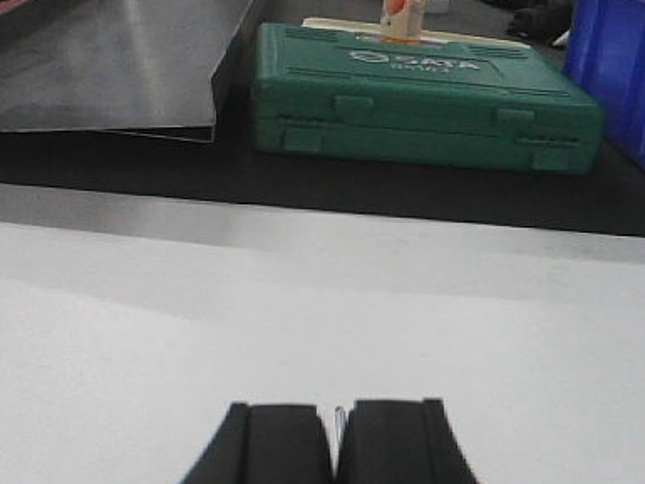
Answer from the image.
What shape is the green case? A flat rectangular box
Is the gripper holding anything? Possibly a thin metallic piece between its fingers
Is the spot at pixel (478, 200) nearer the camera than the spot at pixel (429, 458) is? no
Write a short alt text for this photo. A robot gripper points over a bare white surface, with a green SATA case and a blue bin in the background.
